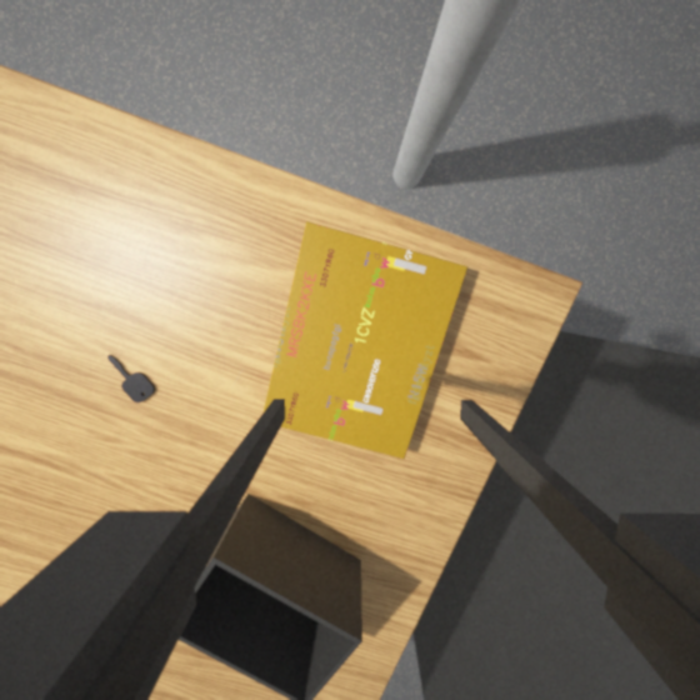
how far r the fingers from the bin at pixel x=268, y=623
Tell me briefly. Answer: 0.288 m from the fingertips.
What's the distance between the gripper's fingertips and the box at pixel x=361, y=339? Tell me briefly. Answer: 0.116 m.
How far must the end effector move forward until its tips are level with the key? Tell me briefly. Answer: Roughly 0.136 m ahead of the tips.
